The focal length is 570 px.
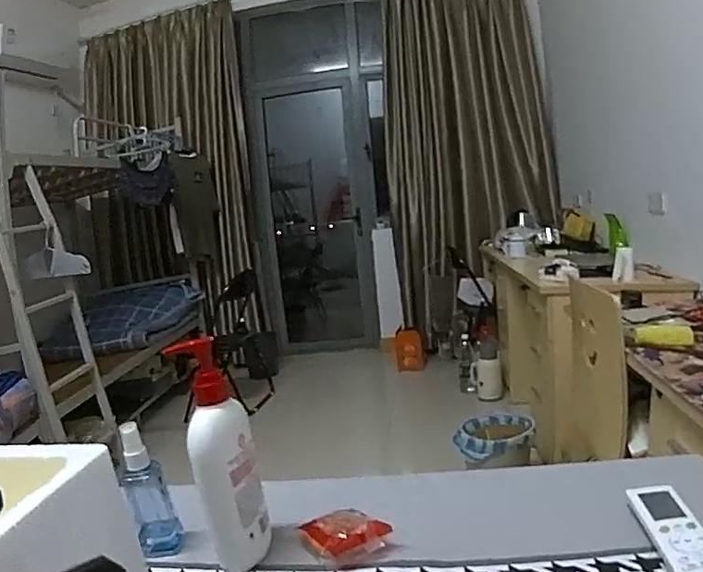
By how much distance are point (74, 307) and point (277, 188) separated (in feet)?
7.111

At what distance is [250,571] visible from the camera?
17.01 inches

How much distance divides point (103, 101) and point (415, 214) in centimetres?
254.1

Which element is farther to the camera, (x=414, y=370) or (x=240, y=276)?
(x=414, y=370)

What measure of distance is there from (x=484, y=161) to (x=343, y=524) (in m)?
3.533

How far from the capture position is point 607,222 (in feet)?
8.751

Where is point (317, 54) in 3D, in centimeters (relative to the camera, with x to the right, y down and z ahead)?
(-28.3, -171.8, 393.1)

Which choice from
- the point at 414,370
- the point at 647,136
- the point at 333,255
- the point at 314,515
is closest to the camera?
the point at 314,515

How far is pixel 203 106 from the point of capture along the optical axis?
3.843 meters

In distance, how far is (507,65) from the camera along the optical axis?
11.801 feet

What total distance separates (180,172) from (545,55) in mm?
2508

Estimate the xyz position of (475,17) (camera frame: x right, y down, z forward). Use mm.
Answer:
(772, -1917, 3584)

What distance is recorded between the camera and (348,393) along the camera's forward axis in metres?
3.142

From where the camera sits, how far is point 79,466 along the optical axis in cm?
30.1

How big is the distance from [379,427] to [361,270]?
1.643 m

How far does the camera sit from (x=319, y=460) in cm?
233.5

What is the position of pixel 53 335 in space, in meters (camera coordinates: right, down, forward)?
(-1.886, 0.203, 3.238)

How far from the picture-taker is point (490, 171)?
3.708m

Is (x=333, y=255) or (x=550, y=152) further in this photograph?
(x=333, y=255)

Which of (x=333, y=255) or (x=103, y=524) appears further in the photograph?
(x=333, y=255)

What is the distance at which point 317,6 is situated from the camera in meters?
3.869

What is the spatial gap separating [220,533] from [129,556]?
0.369ft

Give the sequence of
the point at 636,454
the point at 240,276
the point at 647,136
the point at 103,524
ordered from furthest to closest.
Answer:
the point at 240,276
the point at 647,136
the point at 636,454
the point at 103,524
